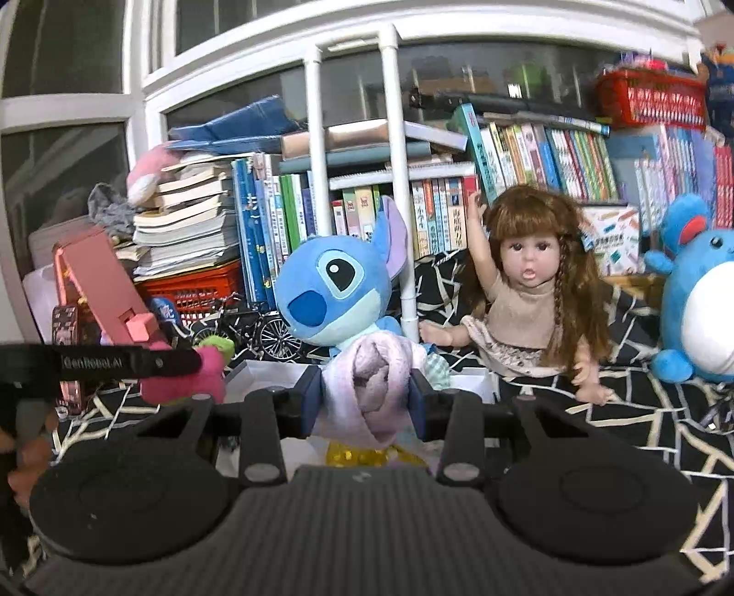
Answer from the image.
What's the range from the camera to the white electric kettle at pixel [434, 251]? no white electric kettle in this image
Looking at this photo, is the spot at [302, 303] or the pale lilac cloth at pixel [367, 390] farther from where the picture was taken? the spot at [302, 303]
